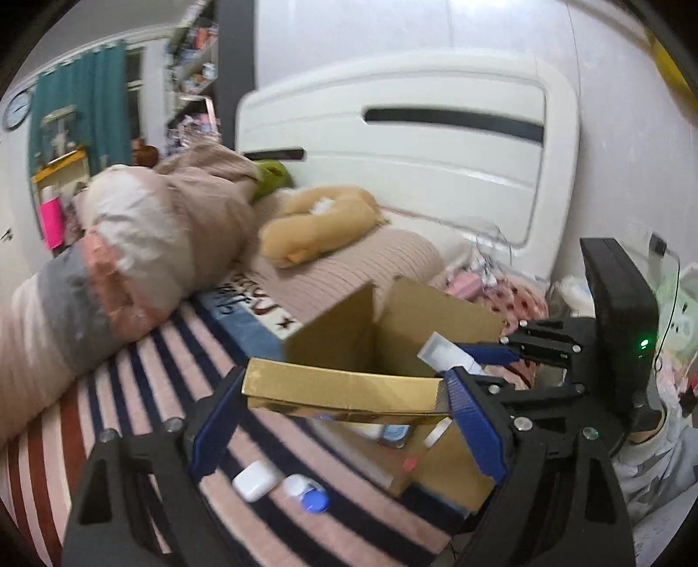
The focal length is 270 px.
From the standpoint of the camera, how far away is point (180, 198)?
464 millimetres

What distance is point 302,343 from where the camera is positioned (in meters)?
0.256

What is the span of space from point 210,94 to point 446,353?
1804 mm

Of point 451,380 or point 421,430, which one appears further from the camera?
point 421,430

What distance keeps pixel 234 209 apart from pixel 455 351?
0.572 meters

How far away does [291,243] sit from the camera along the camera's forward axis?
1.698ft

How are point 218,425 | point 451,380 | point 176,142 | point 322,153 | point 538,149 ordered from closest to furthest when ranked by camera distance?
point 218,425 < point 451,380 < point 538,149 < point 322,153 < point 176,142

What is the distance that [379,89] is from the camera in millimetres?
619

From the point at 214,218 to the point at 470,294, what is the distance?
577 mm

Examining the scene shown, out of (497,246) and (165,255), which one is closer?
(165,255)

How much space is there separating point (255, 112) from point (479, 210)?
1.116 meters

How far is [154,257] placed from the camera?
427 mm

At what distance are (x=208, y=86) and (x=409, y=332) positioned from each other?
1703mm

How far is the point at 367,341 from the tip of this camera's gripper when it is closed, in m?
0.215

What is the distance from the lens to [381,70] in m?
0.583

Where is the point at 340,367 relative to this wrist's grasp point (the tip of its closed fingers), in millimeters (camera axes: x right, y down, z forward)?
(-9, 55, 192)

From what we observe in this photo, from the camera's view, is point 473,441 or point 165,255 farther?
point 165,255

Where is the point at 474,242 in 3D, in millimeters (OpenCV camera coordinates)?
(318, -132, 612)

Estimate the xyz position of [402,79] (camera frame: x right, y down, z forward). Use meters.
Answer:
(0.153, -0.608, 0.560)

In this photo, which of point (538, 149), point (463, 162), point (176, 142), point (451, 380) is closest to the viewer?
point (451, 380)

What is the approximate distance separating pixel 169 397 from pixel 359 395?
1.419 ft

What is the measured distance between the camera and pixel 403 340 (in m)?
0.317

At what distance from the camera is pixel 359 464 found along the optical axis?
0.255 metres

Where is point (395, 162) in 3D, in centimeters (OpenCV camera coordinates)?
(13.6, -38.3, 69.5)

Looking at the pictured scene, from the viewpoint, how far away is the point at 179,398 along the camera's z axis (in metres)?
0.363

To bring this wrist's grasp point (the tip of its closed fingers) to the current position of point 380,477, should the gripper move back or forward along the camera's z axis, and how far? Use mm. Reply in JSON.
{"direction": "forward", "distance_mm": 95}

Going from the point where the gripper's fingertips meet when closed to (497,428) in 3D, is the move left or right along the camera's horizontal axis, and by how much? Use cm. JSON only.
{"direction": "right", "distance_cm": 4.7}
